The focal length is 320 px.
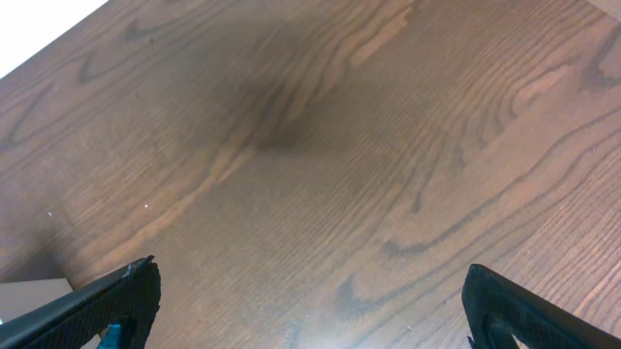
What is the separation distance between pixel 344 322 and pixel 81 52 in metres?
0.510

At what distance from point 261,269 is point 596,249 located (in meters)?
0.352

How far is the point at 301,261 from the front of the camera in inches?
13.65

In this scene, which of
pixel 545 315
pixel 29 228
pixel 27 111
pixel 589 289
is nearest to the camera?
pixel 545 315

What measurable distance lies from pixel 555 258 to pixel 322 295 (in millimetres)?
246

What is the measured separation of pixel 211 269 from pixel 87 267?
151 mm

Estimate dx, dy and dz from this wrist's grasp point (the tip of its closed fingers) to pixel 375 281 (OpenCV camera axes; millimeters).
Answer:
(72, 81, 240)

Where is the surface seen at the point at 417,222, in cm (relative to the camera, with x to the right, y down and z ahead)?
(12.1, 5.5, 34.7)

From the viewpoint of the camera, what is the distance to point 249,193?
0.373 meters

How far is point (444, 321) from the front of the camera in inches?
12.53

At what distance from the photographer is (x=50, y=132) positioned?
422 millimetres

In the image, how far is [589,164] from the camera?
346 millimetres

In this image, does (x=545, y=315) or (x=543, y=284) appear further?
(x=543, y=284)

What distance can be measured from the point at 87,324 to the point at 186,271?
0.313 meters

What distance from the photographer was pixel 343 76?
1.324 feet

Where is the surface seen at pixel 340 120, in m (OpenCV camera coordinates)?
(0.040, -0.064, 0.387)

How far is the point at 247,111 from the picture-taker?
1.320 feet

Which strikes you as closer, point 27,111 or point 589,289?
point 589,289

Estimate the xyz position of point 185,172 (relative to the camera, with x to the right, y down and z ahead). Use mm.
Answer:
(-150, -1, 388)

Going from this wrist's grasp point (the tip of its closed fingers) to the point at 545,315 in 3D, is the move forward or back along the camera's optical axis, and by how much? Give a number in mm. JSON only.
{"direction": "back", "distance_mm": 31}

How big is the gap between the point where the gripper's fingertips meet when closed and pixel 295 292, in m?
0.262

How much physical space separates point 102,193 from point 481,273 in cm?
43.1

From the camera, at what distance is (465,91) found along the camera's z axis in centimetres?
38.2

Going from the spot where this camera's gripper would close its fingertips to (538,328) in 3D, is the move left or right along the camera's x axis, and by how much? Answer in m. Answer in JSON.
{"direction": "right", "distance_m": 0.048}

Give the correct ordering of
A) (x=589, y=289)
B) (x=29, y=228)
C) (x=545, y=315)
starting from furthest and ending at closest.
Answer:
(x=29, y=228), (x=589, y=289), (x=545, y=315)

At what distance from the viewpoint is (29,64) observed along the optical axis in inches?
17.94
